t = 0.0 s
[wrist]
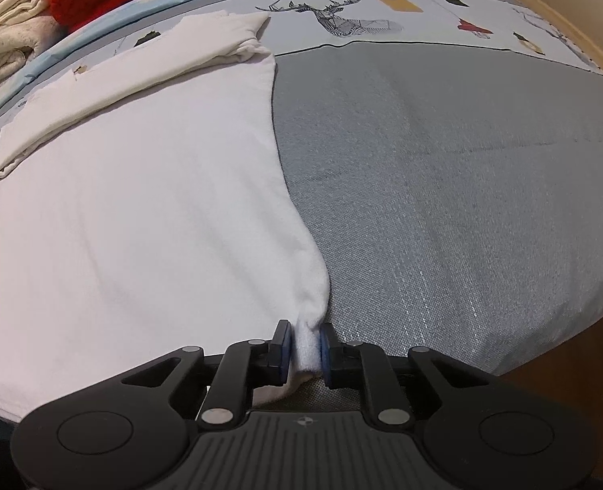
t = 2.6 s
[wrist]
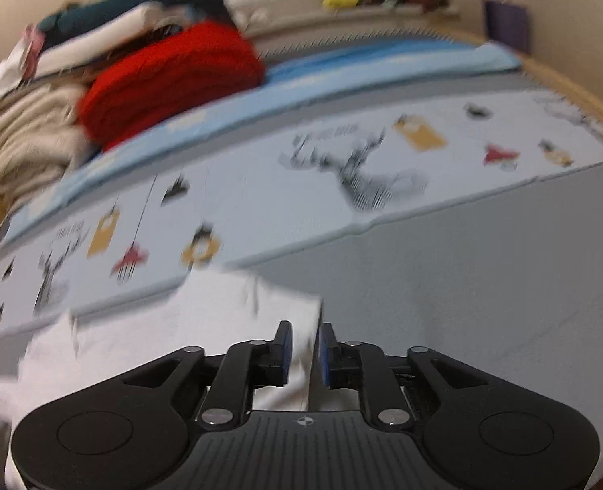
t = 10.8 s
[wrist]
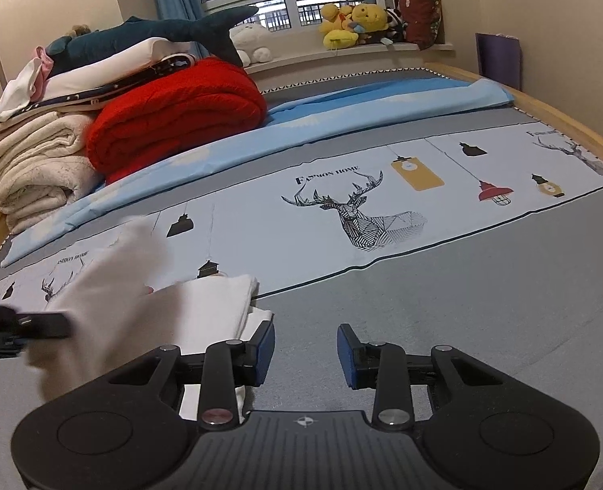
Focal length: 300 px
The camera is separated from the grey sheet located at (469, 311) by eleven inches.
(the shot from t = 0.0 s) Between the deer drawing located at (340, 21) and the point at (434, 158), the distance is eleven inches.
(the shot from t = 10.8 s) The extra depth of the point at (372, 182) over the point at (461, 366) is seventeen inches.
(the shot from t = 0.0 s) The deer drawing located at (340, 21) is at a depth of fourteen inches.
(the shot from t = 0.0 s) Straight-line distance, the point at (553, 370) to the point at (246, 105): thirteen inches.
